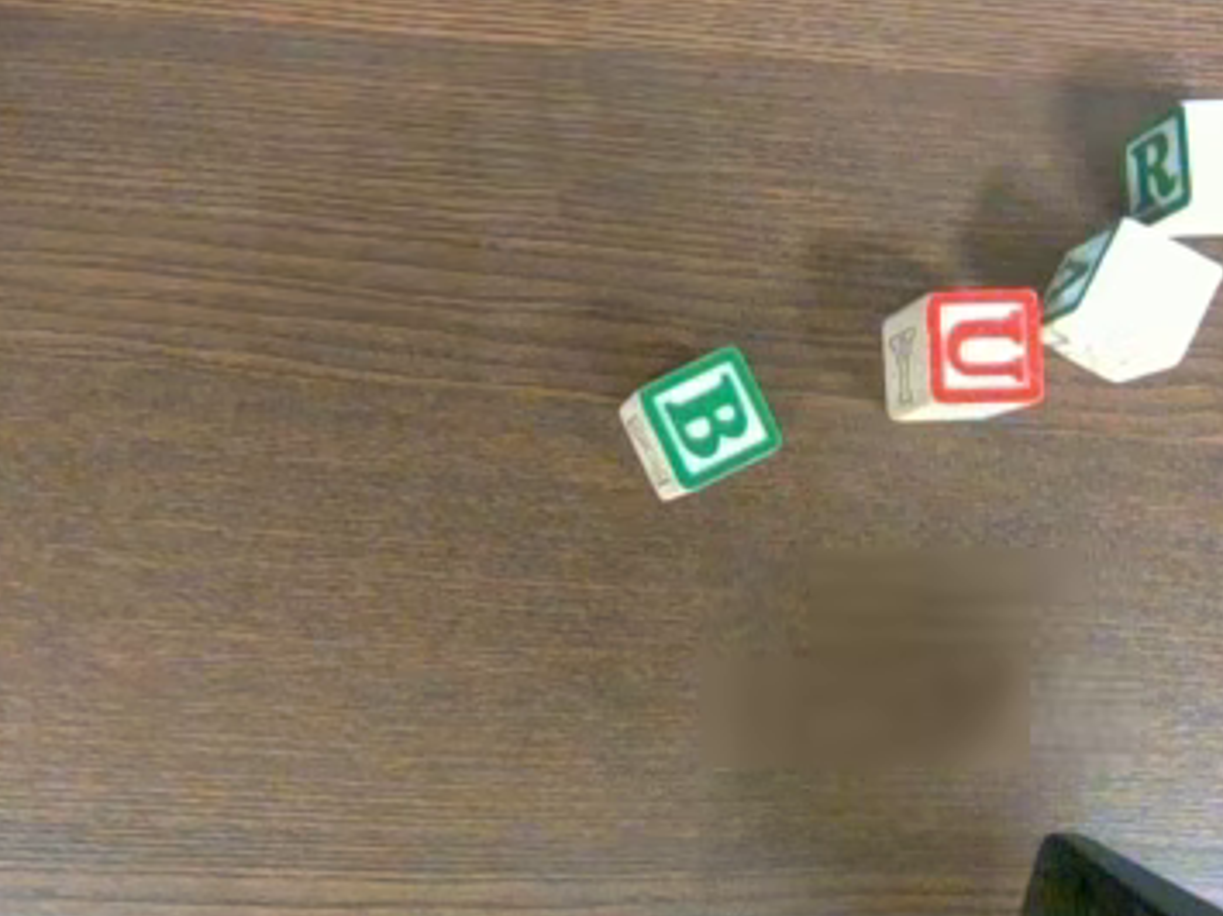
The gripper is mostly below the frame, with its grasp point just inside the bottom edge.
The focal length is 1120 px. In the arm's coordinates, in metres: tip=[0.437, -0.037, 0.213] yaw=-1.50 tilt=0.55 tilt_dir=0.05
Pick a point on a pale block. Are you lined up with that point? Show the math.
Pale block: at (1217, 160)
Going straight down, the gripper lands at: (467, 704)
Error right in the picture ≈ 0.201 m
Error up in the picture ≈ 0.148 m
Picture right, in the arm's axes = (cos(yaw), sin(yaw)) = (cos(-1.50), sin(-1.50)) = (0.071, -0.997)
Picture up, in the arm's axes = (-sin(yaw), cos(yaw)) = (0.997, 0.071)
Move = error right × picture right + error up × picture up = 0.201 × (0.071, -0.997) + 0.148 × (0.997, 0.071) = (0.162, -0.190) m
Goal = tip + move = (0.437, -0.037) + (0.162, -0.190) = (0.599, -0.227) m
Length of the move = √(0.162² + (-0.190)²) = 0.250 m
Lined up (within 0.02 m)? 0.250 ≥ 0.02, so no
